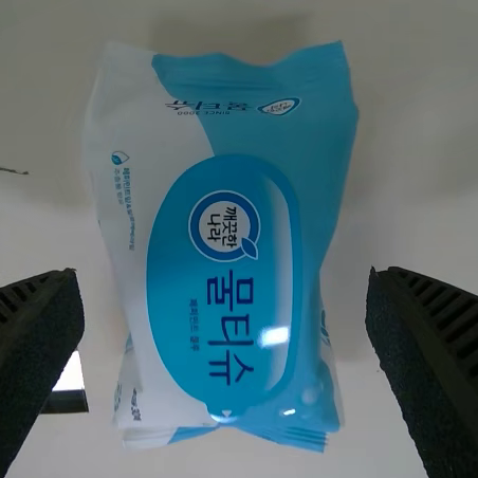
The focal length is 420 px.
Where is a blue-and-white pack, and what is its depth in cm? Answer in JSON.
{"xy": [217, 153], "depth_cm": 11.4}
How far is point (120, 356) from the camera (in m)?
0.190
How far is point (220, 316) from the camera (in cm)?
11.9
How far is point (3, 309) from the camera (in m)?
0.091
